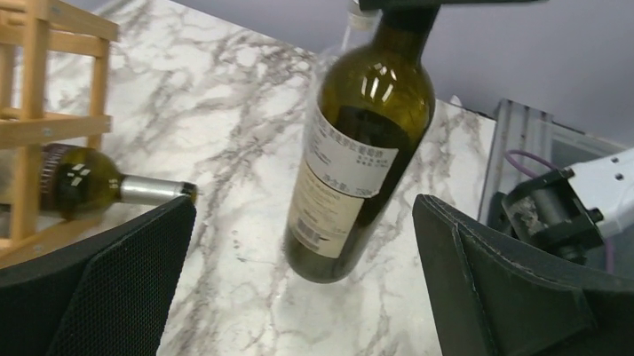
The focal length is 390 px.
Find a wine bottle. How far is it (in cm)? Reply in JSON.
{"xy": [368, 120], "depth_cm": 21.6}
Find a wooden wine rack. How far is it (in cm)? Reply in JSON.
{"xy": [34, 21], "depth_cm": 31.2}
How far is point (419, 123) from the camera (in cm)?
22.0
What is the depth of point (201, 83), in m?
0.615
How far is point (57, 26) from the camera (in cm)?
34.0
